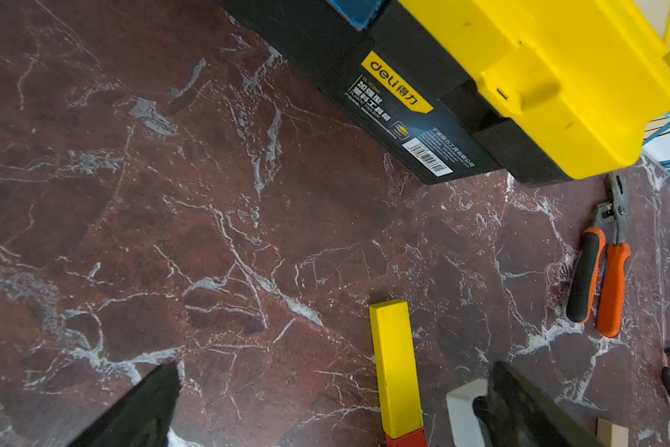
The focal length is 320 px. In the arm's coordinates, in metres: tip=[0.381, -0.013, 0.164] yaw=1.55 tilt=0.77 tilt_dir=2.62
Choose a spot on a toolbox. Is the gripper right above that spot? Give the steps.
Toolbox: at (500, 38)
Going straight down, the gripper lands at: (243, 310)
Offset right in the picture ~ 0.075 m
Offset up in the picture ~ 0.121 m
Picture right, in the arm's axes = (cos(yaw), sin(yaw)) = (cos(1.55), sin(1.55)) = (0.021, 1.000)
Picture up, in the arm's axes = (-sin(yaw), cos(yaw)) = (-1.000, 0.021)
Move = offset right * picture right + offset up * picture up = 0.075 * (0.021, 1.000) + 0.121 * (-1.000, 0.021) = (-0.119, 0.078) m
New position = tip + move = (0.381, -0.013) + (-0.119, 0.078) = (0.262, 0.065) m
Length of the move = sqrt((-0.119)**2 + 0.078**2) = 0.142 m
Lined up (within 0.02 m)? 0.142 >= 0.02, so no
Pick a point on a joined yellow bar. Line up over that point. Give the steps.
Joined yellow bar: at (390, 321)
Going straight down, the gripper lands at: (243, 310)
Offset right in the picture ~ 0.110 m
Offset up in the picture ~ -0.013 m
Picture right, in the arm's axes = (cos(yaw), sin(yaw)) = (cos(1.55), sin(1.55)) = (0.021, 1.000)
Picture up, in the arm's axes = (-sin(yaw), cos(yaw)) = (-1.000, 0.021)
Move = offset right * picture right + offset up * picture up = 0.110 * (0.021, 1.000) + (-0.013) * (-1.000, 0.021) = (0.015, 0.110) m
New position = tip + move = (0.381, -0.013) + (0.015, 0.110) = (0.396, 0.097) m
Length of the move = sqrt(0.015**2 + 0.110**2) = 0.111 m
Lined up before the move (within 0.02 m)? 0.111 >= 0.02, so no
